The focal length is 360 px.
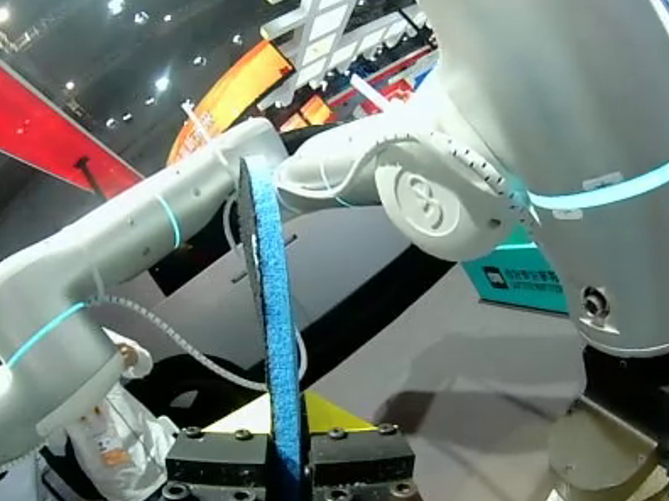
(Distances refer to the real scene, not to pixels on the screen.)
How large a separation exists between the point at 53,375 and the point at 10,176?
21.229 ft

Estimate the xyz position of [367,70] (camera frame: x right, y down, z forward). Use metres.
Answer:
(0.760, -3.702, 6.693)

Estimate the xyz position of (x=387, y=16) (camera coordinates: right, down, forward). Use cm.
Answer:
(132.3, -514.2, 661.2)

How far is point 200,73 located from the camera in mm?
5600

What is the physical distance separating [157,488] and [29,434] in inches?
37.95

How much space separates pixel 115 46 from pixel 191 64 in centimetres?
157.6

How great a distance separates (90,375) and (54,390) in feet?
0.14

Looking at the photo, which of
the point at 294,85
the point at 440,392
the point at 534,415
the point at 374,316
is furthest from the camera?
the point at 294,85

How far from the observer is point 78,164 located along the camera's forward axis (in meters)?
4.92

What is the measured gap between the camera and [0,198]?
4.12 m

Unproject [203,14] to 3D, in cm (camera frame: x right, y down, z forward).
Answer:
(-195.5, -384.9, 456.2)

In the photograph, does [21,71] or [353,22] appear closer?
[21,71]

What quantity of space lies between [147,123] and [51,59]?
94.56 inches

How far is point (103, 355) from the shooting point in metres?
0.31

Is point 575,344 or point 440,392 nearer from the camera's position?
point 575,344

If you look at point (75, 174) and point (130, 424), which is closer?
point (130, 424)

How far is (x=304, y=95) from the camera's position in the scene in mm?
6357

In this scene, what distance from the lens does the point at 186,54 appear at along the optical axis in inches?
201.75

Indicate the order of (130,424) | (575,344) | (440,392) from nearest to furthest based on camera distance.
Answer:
(575,344) → (440,392) → (130,424)

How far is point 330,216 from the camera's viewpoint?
8.853 ft

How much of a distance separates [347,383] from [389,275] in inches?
79.14

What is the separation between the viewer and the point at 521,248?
546 millimetres

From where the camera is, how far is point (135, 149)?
18.430 ft
